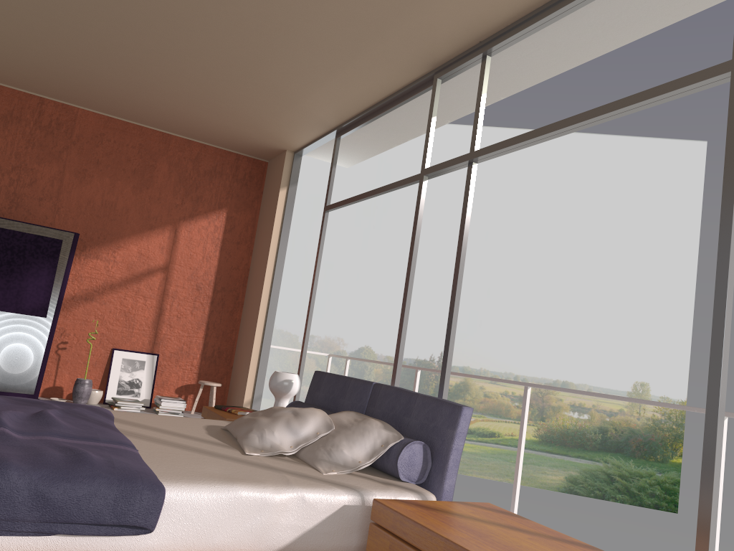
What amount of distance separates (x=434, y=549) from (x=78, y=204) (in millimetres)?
5547

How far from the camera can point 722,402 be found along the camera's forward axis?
2.26m

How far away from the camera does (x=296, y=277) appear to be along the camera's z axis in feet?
80.1

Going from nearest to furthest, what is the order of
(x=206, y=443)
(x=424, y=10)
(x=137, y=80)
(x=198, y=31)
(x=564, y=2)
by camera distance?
1. (x=206, y=443)
2. (x=564, y=2)
3. (x=424, y=10)
4. (x=198, y=31)
5. (x=137, y=80)

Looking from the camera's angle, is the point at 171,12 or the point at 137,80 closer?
the point at 171,12

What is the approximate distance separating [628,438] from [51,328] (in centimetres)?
2000

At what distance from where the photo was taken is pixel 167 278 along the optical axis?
6.72 meters

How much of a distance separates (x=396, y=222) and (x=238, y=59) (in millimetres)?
19309

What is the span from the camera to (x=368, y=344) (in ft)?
77.0

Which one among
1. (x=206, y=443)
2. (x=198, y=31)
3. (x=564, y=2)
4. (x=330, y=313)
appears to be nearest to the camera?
(x=206, y=443)

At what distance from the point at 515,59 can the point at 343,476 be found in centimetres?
293

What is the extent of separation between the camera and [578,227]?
74.5 ft

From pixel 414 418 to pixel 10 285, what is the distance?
14.1ft

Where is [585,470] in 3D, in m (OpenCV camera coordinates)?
(7.37, 6.55, 21.39)

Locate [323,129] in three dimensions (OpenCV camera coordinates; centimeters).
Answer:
(-41, -138, 602)

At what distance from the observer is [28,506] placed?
192 cm

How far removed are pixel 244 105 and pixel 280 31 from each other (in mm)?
1542

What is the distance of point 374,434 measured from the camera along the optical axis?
296cm

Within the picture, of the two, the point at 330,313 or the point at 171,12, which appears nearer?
the point at 171,12

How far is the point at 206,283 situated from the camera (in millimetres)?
6912

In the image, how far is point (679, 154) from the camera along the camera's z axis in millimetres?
22425

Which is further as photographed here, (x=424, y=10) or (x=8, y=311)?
(x=8, y=311)

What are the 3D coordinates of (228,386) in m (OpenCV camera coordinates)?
(-1.52, 1.21, 6.97)
